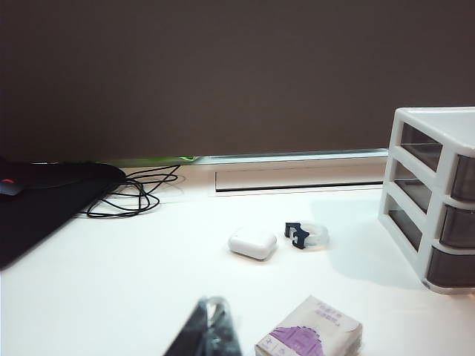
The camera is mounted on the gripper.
Question: So is the small white case at (252, 243) left of the fingers, or right of them?
Answer: right

Question: Robot, how far forward along the gripper's pointing direction is the small white case at (252, 243) from your fingertips? [meters] Digits only.
Answer: 0.255

